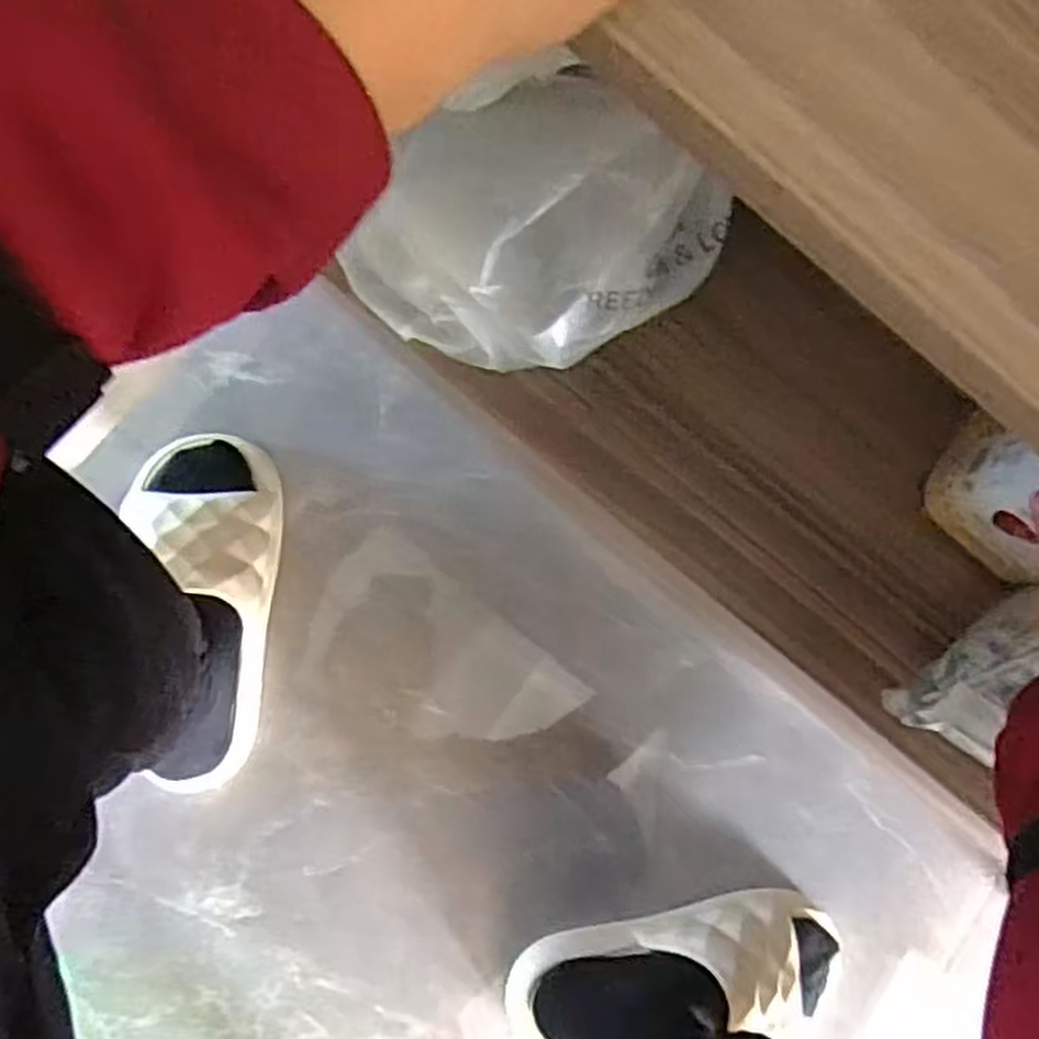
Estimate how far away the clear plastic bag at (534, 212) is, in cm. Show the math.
Opposite edges: (617, 91), (403, 340)
Real span ~ 20.1 cm
Span in the image = sqrt((617 - 403)**2 + (340 - 91)**2) = 328 px
Focal length ~ 870 px
Depth = focal length * real span / span in the image = 870 * 20.1 / 328 = 53.3 cm
